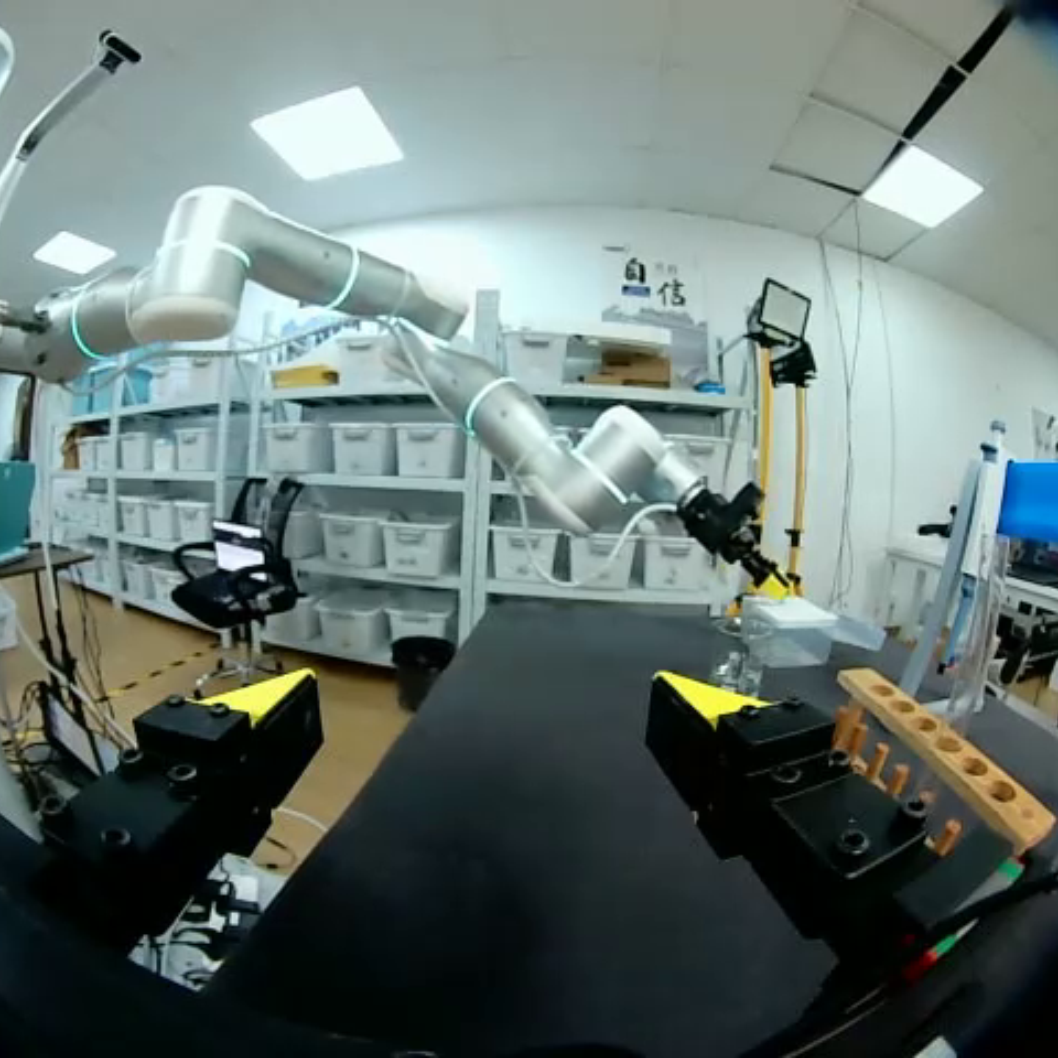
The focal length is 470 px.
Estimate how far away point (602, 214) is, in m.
2.25
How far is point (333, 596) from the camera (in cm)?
223.2
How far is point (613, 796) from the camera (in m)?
0.28
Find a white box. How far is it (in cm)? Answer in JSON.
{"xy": [426, 450], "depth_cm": 198.5}
